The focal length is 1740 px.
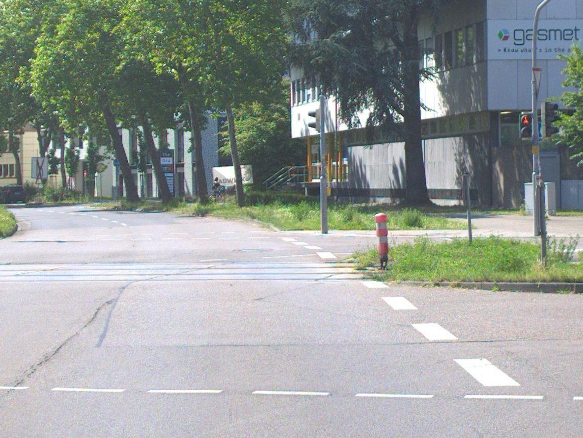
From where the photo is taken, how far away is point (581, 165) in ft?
207

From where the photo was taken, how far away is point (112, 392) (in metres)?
11.8

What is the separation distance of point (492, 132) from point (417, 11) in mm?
7216

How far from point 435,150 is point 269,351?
180 feet

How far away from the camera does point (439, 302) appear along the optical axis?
18.9 m

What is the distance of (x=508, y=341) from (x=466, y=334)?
0.61m

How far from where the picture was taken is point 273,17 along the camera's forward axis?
65.2 metres

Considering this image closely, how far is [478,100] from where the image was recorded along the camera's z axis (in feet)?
229

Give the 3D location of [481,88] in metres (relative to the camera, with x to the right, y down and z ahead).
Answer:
(7.60, -5.14, 69.56)

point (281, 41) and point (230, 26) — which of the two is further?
point (281, 41)

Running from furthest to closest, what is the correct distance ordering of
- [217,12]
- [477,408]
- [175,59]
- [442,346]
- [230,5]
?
[175,59]
[230,5]
[217,12]
[442,346]
[477,408]

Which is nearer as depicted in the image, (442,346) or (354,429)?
(354,429)

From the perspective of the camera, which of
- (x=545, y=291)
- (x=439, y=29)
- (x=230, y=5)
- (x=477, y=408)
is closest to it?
(x=477, y=408)

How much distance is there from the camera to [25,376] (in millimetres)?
12848

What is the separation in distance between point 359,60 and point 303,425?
54367 millimetres

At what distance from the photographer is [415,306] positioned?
18.3 metres

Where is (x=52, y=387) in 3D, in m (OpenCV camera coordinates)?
(-1.66, 1.16, 12.12)

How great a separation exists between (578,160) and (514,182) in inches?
165

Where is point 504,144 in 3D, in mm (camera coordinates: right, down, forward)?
(8334, -2901, 68048)

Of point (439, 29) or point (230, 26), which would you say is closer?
point (230, 26)

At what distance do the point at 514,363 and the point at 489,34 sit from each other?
183ft

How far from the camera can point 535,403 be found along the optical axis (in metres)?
11.2

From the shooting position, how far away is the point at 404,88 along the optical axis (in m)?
65.1
